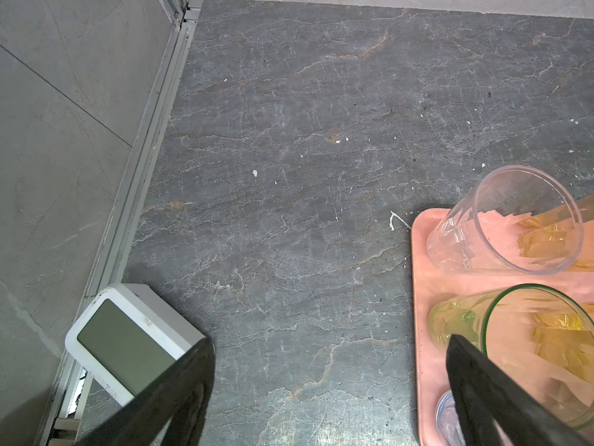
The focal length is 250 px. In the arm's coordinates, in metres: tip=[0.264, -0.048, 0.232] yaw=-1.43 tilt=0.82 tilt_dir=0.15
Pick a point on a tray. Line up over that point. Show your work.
Tray: pixel (588, 287)
Spot straight below the gripper: (330, 324)
Offset right in the image ~ 0.326 m
Offset up in the image ~ 0.038 m
Image right, in the arm's axes = (cos(yaw), sin(yaw)) = (cos(-1.43), sin(-1.43)) = (0.140, -0.990)
Image up, in the arm's axes = (-sin(yaw), cos(yaw)) = (0.990, 0.140)
Move = offset right * image right + offset up * image up = 0.326 * (0.140, -0.990) + 0.038 * (0.990, 0.140) = (0.083, -0.317) m
Target = tip + move = (0.264, -0.048) + (0.083, -0.317) = (0.347, -0.365) m
Distance to move = sqrt(0.083**2 + (-0.317)**2) = 0.328 m
Lined up to begin with (within 0.02 m)? 0.328 >= 0.02, so no
